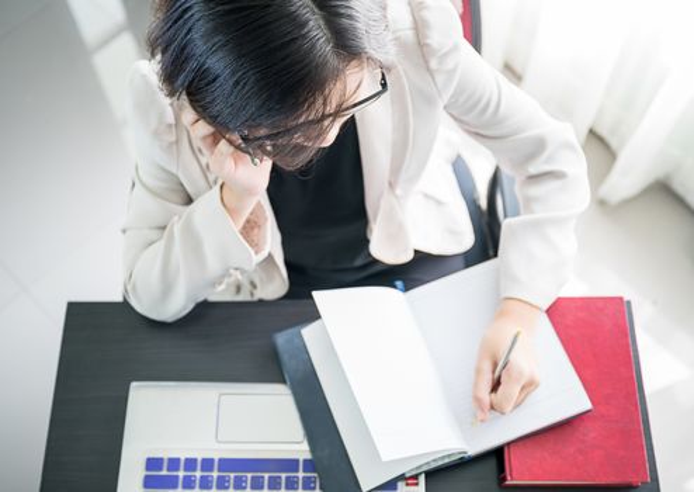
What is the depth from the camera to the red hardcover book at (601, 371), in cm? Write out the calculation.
Opposite edges: (575, 297), (575, 486)
Real span across the view ≈ 22.7 cm
Span in pixels = 486 - 297 = 189 px
Focal length ≈ 710 px
Depth = focal length * real span / span in pixels = 710 * 22.7 / 189 = 85.3 cm
